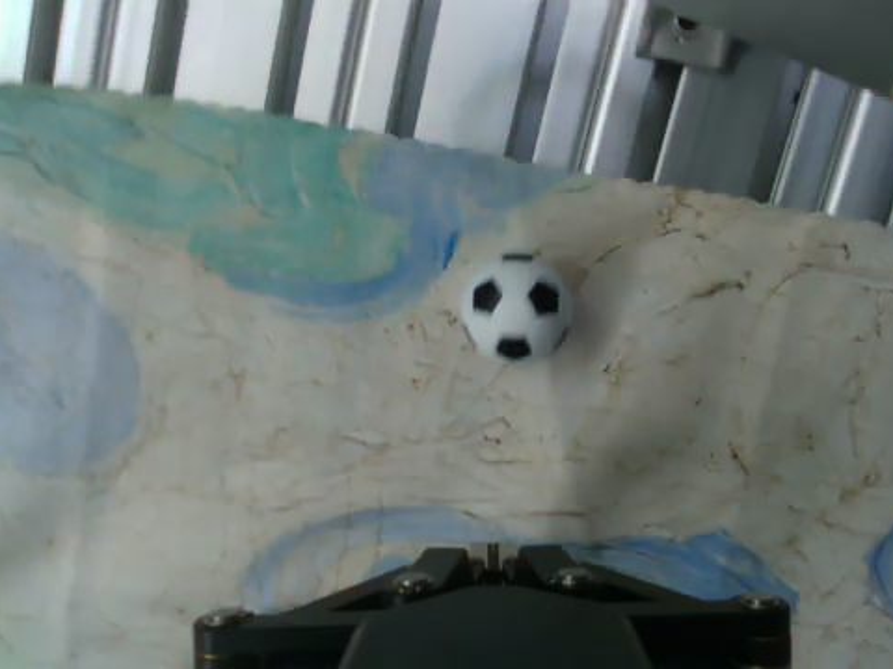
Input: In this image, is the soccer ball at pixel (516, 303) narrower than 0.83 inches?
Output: No.
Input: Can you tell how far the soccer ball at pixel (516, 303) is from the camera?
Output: 25.1 centimetres.
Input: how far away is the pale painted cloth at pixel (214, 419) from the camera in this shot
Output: 28.9 centimetres.
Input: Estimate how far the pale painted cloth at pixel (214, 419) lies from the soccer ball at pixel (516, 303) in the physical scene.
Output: 11.6 centimetres.
